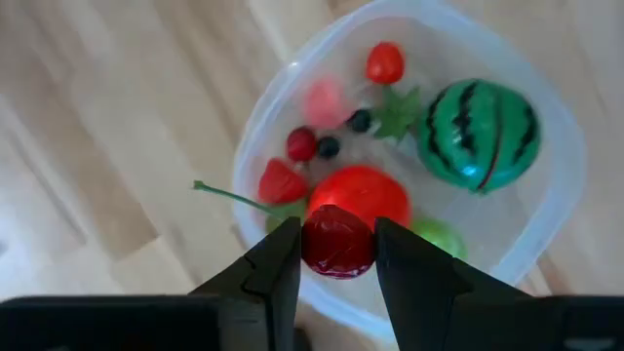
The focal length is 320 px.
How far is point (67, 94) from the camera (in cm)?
20.8
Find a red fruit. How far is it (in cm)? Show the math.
Location: (336, 235)
Edge pixels: (323, 274), (352, 215)
Size in pixels = √((352 − 323)² + (274 − 215)²) = 66 px
Actual size ≈ 2.1 cm
Depth = focal length × actual size / size in pixels = 320 × 2.1 / 66 = 10.2 cm
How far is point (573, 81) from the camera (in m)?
0.219
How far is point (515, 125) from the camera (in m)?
0.164
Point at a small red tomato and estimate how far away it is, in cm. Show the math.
Location: (386, 62)
Edge pixels: (385, 42), (385, 83)
Size in pixels = 83 − 42 = 41 px
Actual size ≈ 2.5 cm
Depth = focal length × actual size / size in pixels = 320 × 2.5 / 41 = 19.5 cm
